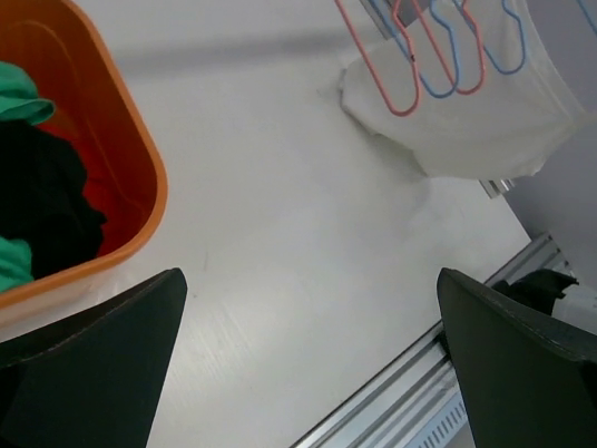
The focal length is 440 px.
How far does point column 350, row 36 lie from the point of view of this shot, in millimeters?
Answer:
about 814 mm
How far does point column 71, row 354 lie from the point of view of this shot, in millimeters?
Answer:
about 83 mm
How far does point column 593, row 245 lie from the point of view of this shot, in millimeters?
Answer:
about 808 mm
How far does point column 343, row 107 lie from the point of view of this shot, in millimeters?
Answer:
about 734 mm
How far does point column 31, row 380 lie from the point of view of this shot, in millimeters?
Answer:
about 72 mm
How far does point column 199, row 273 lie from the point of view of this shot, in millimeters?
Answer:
about 521 mm
